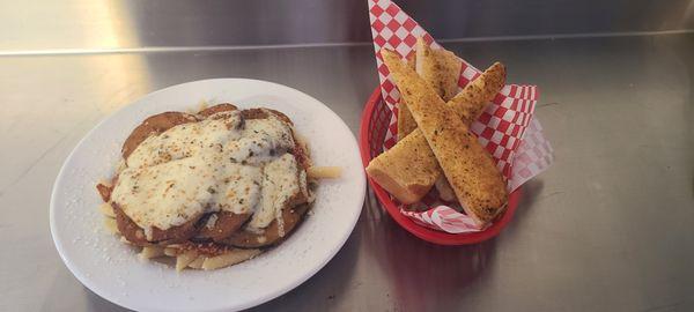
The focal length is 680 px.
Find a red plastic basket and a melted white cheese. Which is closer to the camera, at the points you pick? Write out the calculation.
Red plastic basket: pixel (375, 148), depth: about 64.6 cm
Melted white cheese: pixel (209, 172), depth: about 56.2 cm
Comparison: 56.2 < 64.6
Closer: melted white cheese
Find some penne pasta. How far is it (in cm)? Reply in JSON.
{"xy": [229, 259], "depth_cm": 54.9}
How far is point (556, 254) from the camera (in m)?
0.625
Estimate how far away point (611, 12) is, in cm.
81.5
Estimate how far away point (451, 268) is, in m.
0.610
